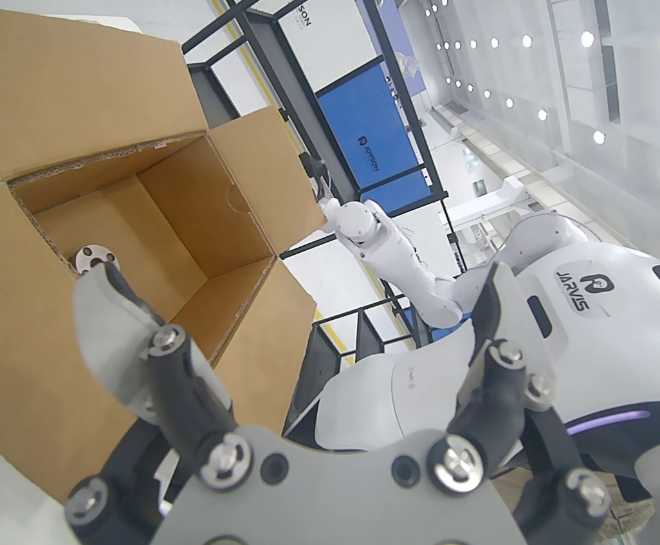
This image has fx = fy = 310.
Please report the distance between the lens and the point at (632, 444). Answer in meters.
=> approx. 0.298 meters
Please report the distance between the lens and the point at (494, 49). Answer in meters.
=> approx. 5.191 meters
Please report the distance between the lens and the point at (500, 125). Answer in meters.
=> approx. 5.907 meters
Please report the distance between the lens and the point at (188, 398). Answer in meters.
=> approx. 0.076 meters
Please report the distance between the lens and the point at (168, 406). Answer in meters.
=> approx. 0.073 meters
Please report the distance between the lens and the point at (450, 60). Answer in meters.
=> approx. 5.854 meters
